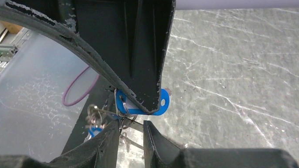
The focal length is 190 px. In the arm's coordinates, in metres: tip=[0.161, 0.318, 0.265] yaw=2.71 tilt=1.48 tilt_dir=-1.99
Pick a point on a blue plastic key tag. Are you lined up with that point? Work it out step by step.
Blue plastic key tag: pixel (162, 100)
Going straight down, the gripper lands at: (131, 125)
Offset right in the image: about 0.027 m
Offset up in the image: about 0.018 m
Image right, in the arm's axes = (cos(yaw), sin(yaw)) = (cos(2.71), sin(2.71)) = (-0.908, 0.418)
Image up, in the arm's axes = (-sin(yaw), cos(yaw)) = (-0.418, -0.908)
Move = offset right * image right + offset up * image up = 0.027 * (-0.908, 0.418) + 0.018 * (-0.418, -0.908) = (-0.032, -0.005) m
Target = tip + move = (0.161, 0.318) + (-0.032, -0.005) = (0.129, 0.313) m
Distance to move = sqrt((-0.032)^2 + (-0.005)^2) = 0.032 m
Lined up (within 0.02 m)? 0.032 >= 0.02, so no
